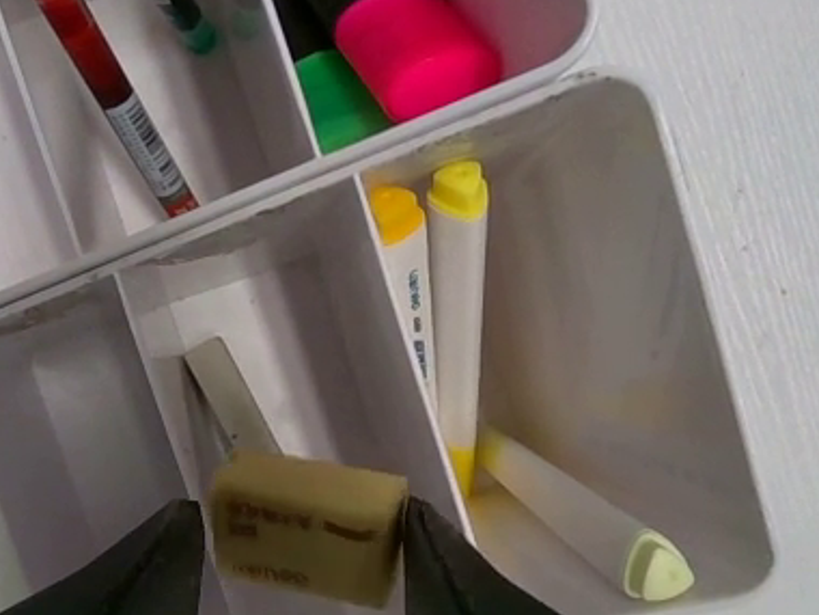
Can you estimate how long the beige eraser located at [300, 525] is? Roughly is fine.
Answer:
3 centimetres
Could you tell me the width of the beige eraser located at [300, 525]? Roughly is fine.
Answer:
2 centimetres
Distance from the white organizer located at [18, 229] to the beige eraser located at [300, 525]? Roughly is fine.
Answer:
16 centimetres
